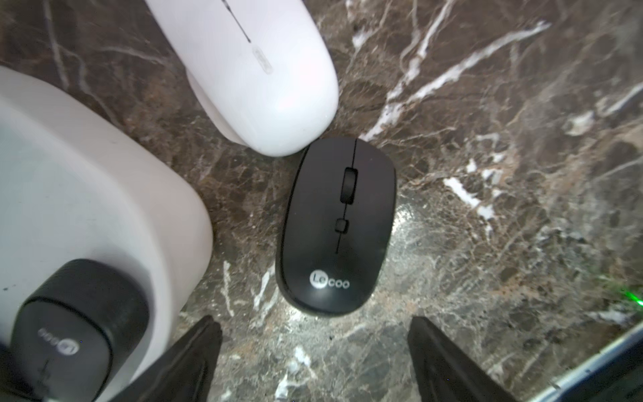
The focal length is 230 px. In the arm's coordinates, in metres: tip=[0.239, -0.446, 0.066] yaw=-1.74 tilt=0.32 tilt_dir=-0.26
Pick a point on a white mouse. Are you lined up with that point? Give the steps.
White mouse: at (248, 46)
Where the gripper would land: (313, 300)
Offset right in the picture ≈ -0.026 m
Offset up in the picture ≈ 0.109 m
Picture right, in the arm's axes = (cos(yaw), sin(yaw)) = (cos(-1.74), sin(-1.74)) = (-0.168, -0.986)
Picture up, in the arm's axes = (-sin(yaw), cos(yaw)) = (0.986, -0.168)
Move = offset right * picture right + offset up * picture up = -0.026 * (-0.168, -0.986) + 0.109 * (0.986, -0.168) = (0.112, 0.007) m
Target = tip + move = (0.239, -0.446) + (0.112, 0.007) = (0.351, -0.439) m
Distance to move = sqrt(0.112^2 + 0.007^2) = 0.112 m
Lined up (within 0.02 m)? 0.112 >= 0.02, so no
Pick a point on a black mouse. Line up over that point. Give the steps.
Black mouse: at (340, 211)
Where the gripper would land: (313, 300)
Offset right in the picture ≈ 0.013 m
Offset up in the picture ≈ 0.043 m
Picture right, in the arm's axes = (cos(yaw), sin(yaw)) = (cos(-1.74), sin(-1.74)) = (-0.168, -0.986)
Picture up, in the arm's axes = (-sin(yaw), cos(yaw)) = (0.986, -0.168)
Move = offset right * picture right + offset up * picture up = 0.013 * (-0.168, -0.986) + 0.043 * (0.986, -0.168) = (0.040, -0.020) m
Target = tip + move = (0.239, -0.446) + (0.040, -0.020) = (0.279, -0.466) m
Distance to move = sqrt(0.040^2 + (-0.020)^2) = 0.045 m
Lined up before moving (within 0.02 m)? 0.045 >= 0.02, so no
